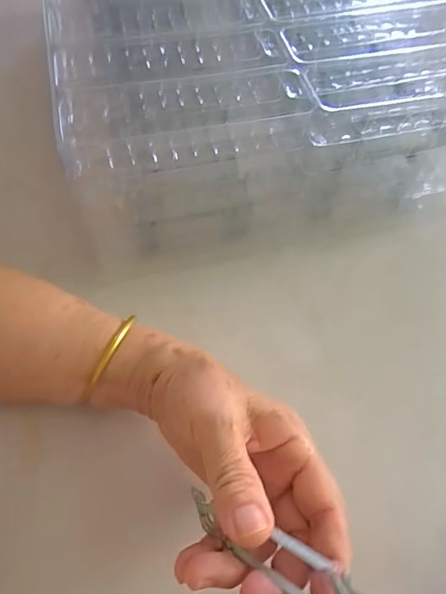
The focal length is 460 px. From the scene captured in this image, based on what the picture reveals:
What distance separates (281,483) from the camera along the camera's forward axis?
0.26 metres

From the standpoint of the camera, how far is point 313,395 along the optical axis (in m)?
0.37

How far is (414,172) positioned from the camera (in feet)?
1.25

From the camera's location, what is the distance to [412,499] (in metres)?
0.34

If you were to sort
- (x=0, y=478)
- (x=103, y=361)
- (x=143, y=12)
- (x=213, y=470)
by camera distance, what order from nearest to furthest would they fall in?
(x=213, y=470) < (x=103, y=361) < (x=0, y=478) < (x=143, y=12)

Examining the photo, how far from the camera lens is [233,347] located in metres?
0.38

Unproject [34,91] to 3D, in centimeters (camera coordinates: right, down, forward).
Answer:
(-21.3, -23.4, 49.2)

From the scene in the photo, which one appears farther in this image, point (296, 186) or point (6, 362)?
point (296, 186)

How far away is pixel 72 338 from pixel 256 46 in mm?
270

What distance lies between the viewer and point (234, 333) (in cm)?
37.9

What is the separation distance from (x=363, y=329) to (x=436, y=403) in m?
0.07

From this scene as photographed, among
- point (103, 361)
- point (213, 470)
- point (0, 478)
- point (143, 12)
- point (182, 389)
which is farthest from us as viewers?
point (143, 12)

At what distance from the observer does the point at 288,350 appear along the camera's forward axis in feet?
1.23

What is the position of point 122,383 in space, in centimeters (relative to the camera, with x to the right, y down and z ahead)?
(-6.6, 5.5, 30.1)

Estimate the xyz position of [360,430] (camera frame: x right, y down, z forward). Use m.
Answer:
(0.104, 0.100, 0.359)

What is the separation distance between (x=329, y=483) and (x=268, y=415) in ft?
0.15

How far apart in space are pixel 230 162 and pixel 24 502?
0.927 ft

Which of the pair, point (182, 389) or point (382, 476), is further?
point (382, 476)

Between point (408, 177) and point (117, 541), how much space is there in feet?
1.19

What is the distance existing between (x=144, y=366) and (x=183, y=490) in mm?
109

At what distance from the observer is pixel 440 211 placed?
0.43m

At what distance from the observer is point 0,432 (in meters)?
0.34
